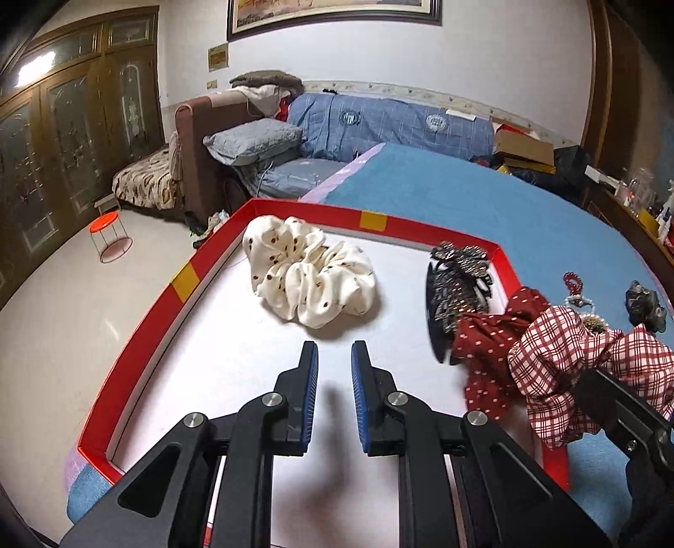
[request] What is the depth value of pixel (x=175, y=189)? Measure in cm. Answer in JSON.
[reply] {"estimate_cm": 148.0}
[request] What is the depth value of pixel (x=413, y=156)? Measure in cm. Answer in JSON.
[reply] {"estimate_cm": 52.9}
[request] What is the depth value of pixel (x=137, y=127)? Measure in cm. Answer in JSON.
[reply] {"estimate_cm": 209.6}
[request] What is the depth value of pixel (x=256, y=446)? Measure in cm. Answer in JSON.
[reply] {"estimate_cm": 5.8}
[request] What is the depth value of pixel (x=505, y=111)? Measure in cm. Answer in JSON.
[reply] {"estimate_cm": 120.2}
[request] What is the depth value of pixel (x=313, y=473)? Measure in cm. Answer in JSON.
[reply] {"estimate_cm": 9.8}
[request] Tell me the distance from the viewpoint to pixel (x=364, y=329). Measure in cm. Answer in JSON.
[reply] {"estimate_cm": 16.4}
